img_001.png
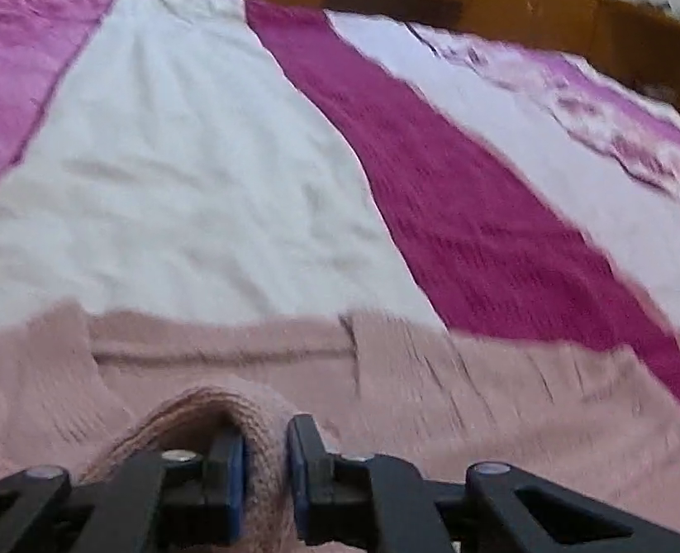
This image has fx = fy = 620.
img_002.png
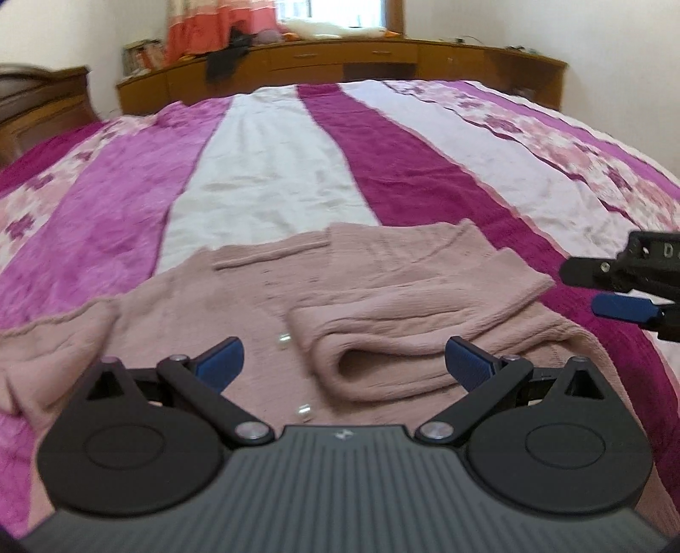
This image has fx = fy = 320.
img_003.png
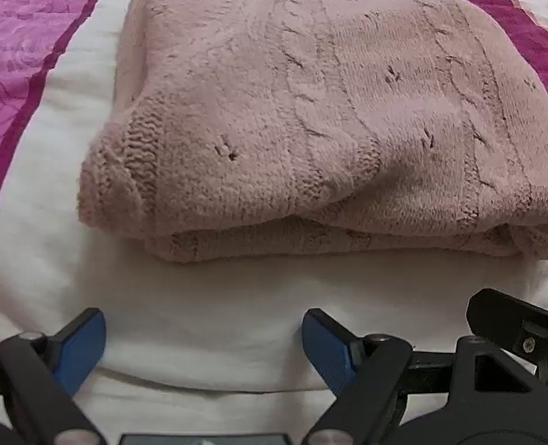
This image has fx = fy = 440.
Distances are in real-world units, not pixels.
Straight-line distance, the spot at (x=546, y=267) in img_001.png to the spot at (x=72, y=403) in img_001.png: 0.334 m.
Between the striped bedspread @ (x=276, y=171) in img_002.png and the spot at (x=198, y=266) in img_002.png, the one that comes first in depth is the spot at (x=198, y=266) in img_002.png.
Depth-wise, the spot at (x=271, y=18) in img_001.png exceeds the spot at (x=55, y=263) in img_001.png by 0.825 m.
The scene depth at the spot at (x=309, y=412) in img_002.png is 0.183 m.
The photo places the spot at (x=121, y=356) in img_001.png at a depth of 0.271 m.
